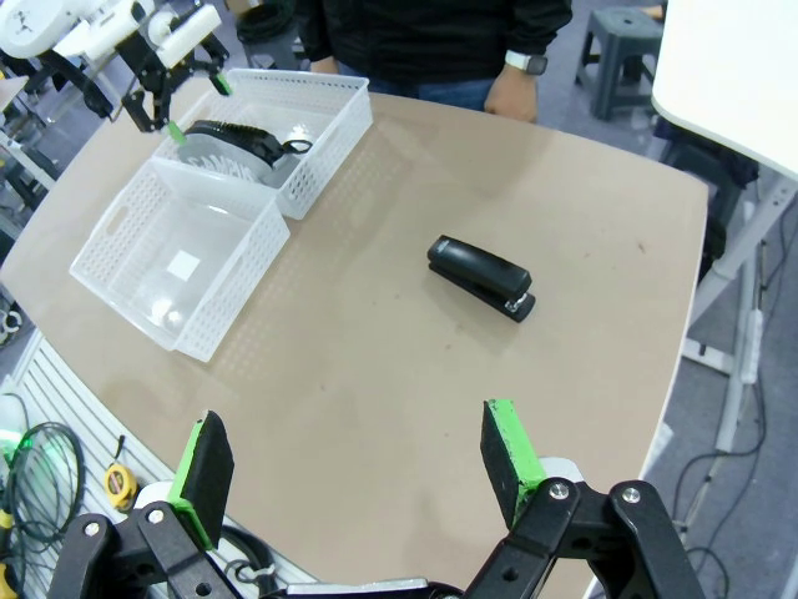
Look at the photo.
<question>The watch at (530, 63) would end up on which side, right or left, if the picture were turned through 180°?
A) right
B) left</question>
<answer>B</answer>
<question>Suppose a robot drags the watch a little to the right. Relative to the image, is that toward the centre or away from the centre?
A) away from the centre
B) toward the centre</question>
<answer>A</answer>
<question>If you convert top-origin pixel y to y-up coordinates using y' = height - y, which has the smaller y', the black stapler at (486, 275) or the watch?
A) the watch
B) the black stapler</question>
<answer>B</answer>
